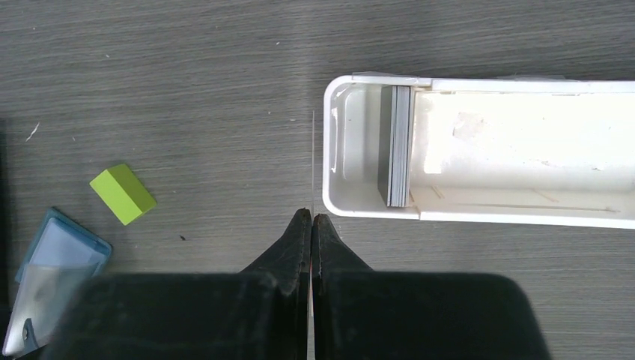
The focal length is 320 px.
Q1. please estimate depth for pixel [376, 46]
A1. ~27 cm

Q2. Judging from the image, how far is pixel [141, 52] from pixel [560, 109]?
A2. ~36 cm

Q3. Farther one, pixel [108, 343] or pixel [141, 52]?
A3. pixel [141, 52]

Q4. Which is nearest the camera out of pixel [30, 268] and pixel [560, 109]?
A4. pixel [560, 109]

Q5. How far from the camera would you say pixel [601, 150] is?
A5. ~27 cm

